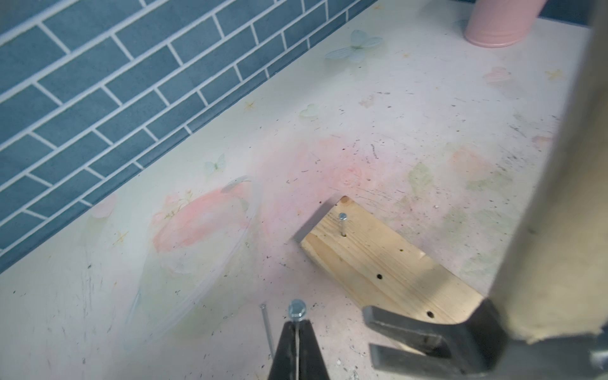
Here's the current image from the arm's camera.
What direction, left or right, puts the gripper in line with the pale wooden block seen at (378, 260)? -> Right
Please state the horizontal and vertical adjustment that aligns the gripper's axis with the loose nail seen at (267, 326). No need to be exact. -> Left by 3 centimeters; down by 14 centimeters
Would the gripper still be short of the pale wooden block seen at (378, 260) after advancing 4.9 centimeters in the direction it points? Write 1 for yes and 0 for no. -> 1
How far away along the pointing direction is the loose nail seen at (267, 326) from the gripper fingertips? No need to be exact. -> Around 10 centimeters
